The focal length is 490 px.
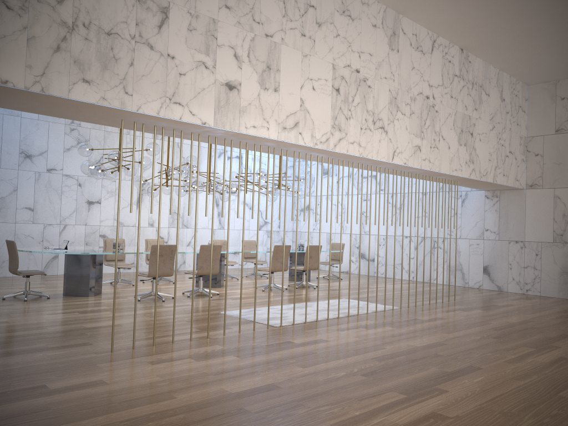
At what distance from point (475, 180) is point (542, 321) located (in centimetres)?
340

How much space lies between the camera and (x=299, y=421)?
348cm

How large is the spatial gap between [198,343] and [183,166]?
586 cm

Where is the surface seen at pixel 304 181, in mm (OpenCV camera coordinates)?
(514, -809, 12479)

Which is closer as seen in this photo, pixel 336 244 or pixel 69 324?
pixel 69 324

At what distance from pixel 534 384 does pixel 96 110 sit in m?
5.03

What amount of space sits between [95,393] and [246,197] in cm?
1244

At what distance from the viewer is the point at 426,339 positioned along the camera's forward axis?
6330 millimetres

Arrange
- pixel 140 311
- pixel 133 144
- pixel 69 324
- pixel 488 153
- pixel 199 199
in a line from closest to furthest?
pixel 133 144 < pixel 69 324 < pixel 140 311 < pixel 488 153 < pixel 199 199

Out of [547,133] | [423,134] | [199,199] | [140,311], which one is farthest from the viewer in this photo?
[199,199]

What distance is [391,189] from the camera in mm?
14602

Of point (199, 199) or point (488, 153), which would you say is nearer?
point (488, 153)

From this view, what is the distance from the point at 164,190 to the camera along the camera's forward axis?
10739 mm

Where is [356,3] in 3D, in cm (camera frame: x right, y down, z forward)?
(109, -317, 743)

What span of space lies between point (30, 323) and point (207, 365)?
3.06m

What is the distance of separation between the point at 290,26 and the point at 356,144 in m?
1.98

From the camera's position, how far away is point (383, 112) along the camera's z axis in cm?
790

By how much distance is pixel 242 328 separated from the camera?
6571 mm

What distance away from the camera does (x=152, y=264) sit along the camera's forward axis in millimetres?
8597

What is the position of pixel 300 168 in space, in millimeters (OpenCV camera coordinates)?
(601, -1566, 17467)

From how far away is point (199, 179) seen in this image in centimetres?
1147

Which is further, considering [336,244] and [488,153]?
[336,244]

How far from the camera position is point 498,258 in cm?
1218
